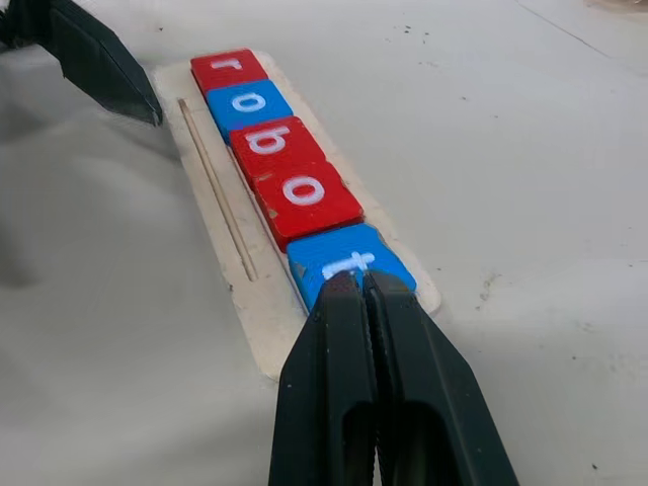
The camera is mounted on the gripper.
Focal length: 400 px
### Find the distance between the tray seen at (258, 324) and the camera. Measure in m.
0.127 metres

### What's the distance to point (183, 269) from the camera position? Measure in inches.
5.5 inches

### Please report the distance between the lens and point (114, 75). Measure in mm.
143 millimetres

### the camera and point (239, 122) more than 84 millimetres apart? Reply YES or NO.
YES

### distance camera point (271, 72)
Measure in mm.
210 millimetres

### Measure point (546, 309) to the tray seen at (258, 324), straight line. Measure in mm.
96 millimetres

